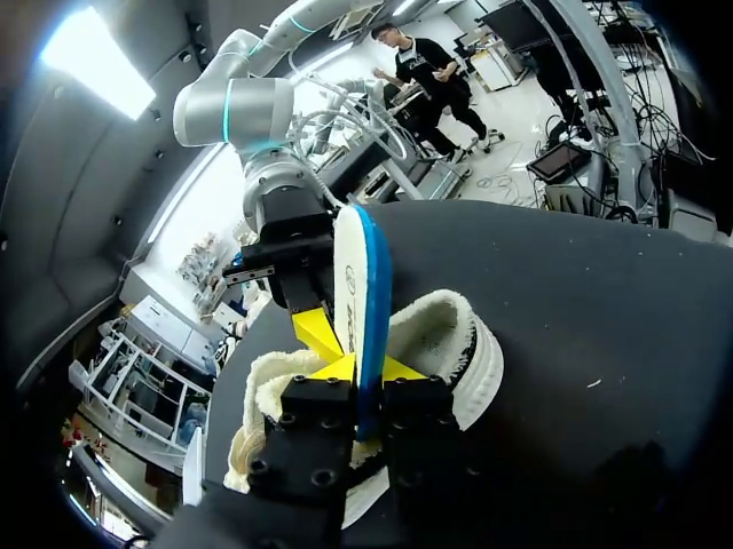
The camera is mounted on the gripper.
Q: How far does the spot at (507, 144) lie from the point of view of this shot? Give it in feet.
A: Depth: 5.4 feet.
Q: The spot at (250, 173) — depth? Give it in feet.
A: I'd say 0.8 feet.
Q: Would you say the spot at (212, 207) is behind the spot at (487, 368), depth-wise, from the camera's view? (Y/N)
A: Y
